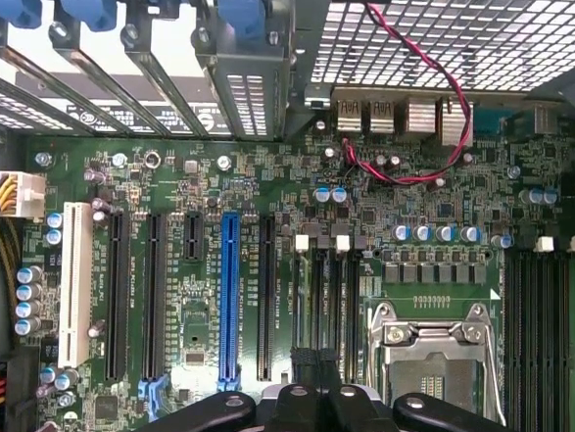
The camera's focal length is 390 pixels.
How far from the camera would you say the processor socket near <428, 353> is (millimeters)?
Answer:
213 millimeters
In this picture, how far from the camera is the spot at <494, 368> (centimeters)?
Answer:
21.8 centimeters
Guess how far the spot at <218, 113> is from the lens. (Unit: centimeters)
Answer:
17.4 centimeters
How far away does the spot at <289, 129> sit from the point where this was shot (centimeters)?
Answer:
22.3 centimeters
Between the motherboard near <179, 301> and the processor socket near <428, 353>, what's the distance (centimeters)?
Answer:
14.3 centimeters
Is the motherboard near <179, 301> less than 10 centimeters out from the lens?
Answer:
no
